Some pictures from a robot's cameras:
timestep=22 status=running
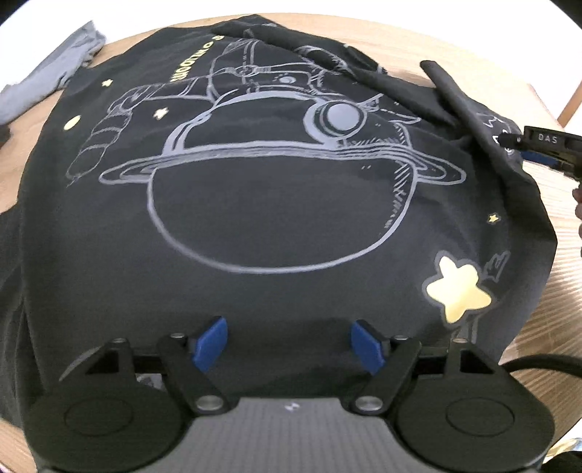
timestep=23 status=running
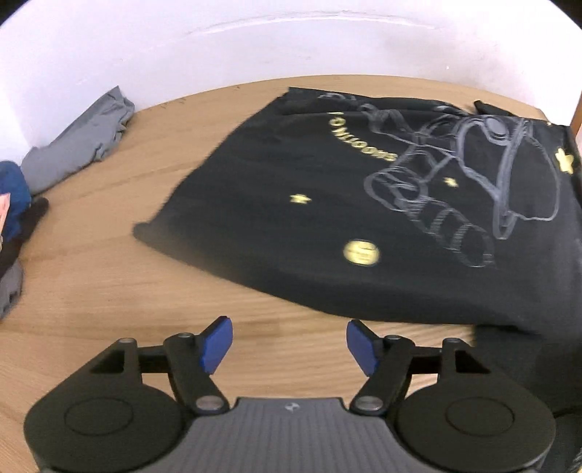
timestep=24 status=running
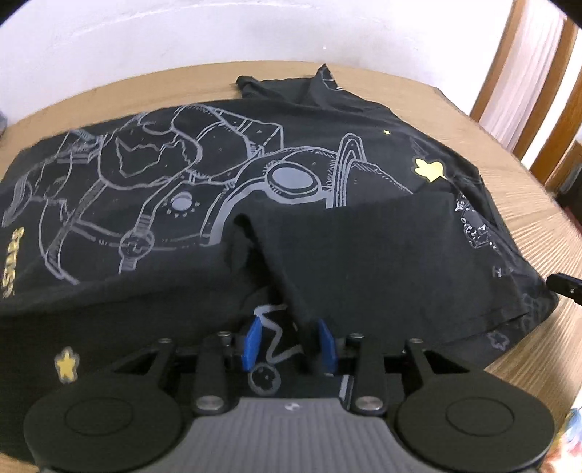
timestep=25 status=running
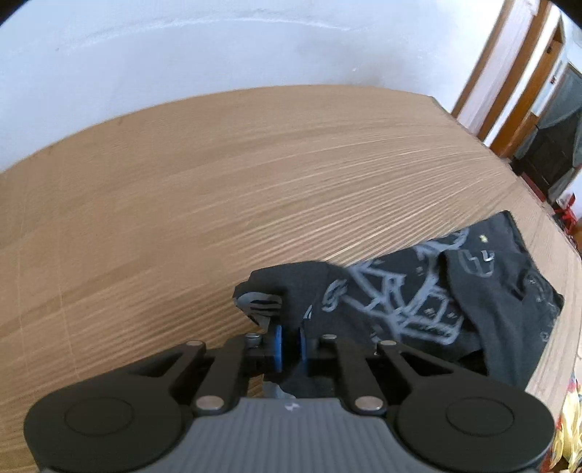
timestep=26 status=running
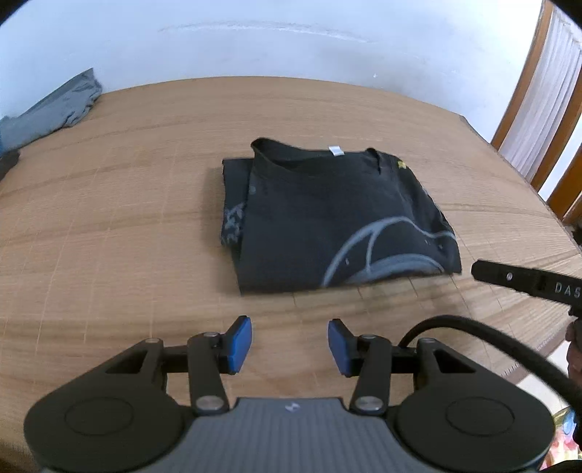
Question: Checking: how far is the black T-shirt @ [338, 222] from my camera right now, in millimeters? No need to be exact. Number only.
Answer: 245

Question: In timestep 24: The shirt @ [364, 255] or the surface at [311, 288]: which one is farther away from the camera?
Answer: shirt @ [364, 255]

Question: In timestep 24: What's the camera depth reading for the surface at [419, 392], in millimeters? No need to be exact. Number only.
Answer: 62

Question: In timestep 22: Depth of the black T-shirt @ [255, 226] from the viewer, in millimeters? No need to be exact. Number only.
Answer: 181

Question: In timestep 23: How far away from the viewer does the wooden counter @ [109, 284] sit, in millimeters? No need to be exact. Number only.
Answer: 272

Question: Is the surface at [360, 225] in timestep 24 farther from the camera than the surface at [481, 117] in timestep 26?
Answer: no

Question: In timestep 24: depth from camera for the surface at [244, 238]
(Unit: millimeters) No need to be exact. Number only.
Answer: 191

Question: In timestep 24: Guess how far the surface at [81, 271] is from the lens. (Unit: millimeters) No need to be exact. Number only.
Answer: 159

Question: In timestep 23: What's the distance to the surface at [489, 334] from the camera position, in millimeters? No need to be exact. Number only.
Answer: 211

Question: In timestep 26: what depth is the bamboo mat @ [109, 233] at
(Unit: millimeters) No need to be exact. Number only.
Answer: 251

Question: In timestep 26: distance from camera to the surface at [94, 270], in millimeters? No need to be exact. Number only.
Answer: 221

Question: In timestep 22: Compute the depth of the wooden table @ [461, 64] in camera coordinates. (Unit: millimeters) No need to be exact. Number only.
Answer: 374

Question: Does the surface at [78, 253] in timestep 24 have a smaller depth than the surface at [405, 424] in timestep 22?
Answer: no

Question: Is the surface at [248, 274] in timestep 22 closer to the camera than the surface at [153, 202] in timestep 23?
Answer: yes

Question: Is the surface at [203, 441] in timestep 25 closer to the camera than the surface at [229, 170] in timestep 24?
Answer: yes

